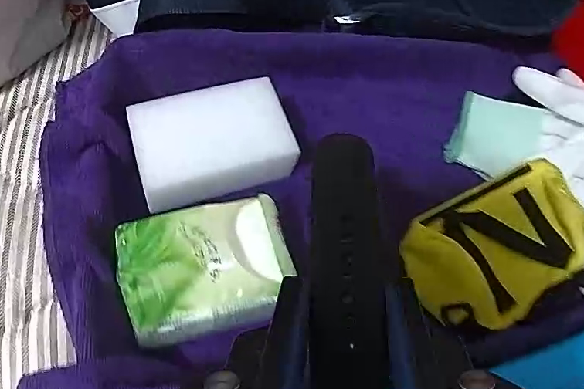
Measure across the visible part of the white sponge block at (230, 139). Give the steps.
Physical size ~ 8.0 cm
Edge pixels: (136, 160), (291, 126)
Size in the image = sqrt((291 - 136)**2 + (160 - 126)**2) = 159 px
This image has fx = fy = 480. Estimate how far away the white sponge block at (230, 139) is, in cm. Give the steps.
Distance = focal length * physical size / size in the image = 480 * 8.0 / 159 = 24.2 cm
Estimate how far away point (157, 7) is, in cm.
24.6
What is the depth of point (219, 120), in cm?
23.3
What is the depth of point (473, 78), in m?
0.332
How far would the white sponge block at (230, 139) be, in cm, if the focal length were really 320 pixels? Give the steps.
Distance = focal length * physical size / size in the image = 320 * 8.0 / 159 = 16.1 cm
